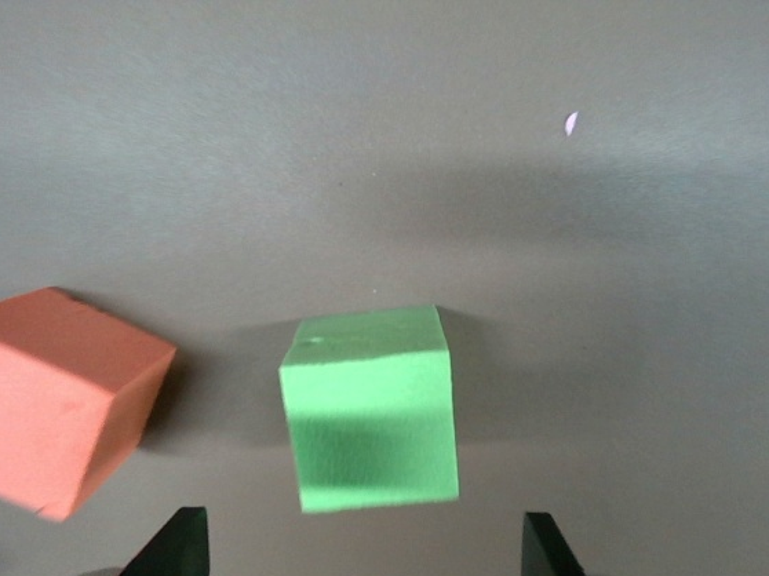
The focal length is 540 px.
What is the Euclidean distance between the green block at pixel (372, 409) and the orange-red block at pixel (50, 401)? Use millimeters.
115 millimeters.
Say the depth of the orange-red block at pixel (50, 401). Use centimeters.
18.9 centimeters.
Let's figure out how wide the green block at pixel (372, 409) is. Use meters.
0.060 meters.
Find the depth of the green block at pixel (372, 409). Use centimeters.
19.4 centimeters.
